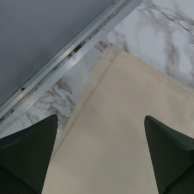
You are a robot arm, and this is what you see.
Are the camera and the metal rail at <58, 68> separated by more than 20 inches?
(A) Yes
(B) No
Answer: B
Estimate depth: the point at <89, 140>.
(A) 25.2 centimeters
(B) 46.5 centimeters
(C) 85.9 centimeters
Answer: A
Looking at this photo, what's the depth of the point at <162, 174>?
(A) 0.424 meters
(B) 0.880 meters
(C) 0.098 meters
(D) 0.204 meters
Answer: C
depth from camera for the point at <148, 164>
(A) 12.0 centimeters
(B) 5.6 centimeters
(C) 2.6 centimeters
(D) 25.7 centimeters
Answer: D
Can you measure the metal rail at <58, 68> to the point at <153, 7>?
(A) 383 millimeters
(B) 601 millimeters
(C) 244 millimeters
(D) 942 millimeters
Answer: C
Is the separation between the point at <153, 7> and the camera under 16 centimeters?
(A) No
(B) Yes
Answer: A
